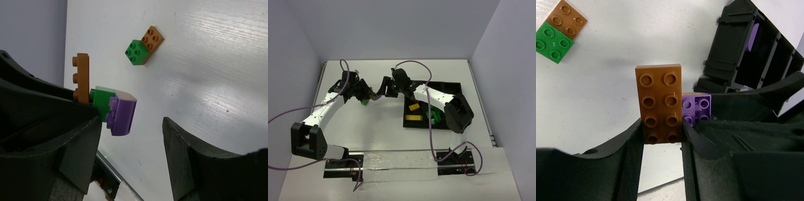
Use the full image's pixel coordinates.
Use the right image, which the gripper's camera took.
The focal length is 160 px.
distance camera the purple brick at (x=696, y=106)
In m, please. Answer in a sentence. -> The distance between the lens and the purple brick at (x=696, y=106) is 0.159 m.
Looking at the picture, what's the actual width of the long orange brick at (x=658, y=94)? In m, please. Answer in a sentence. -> The real width of the long orange brick at (x=658, y=94) is roughly 0.032 m.
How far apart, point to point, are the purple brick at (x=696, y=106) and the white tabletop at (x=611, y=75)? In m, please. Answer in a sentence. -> From the purple brick at (x=696, y=106) to the white tabletop at (x=611, y=75) it is 0.154 m.
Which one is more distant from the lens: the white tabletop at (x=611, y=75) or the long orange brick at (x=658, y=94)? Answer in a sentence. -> Between the white tabletop at (x=611, y=75) and the long orange brick at (x=658, y=94), the one lying at greater depth is the white tabletop.
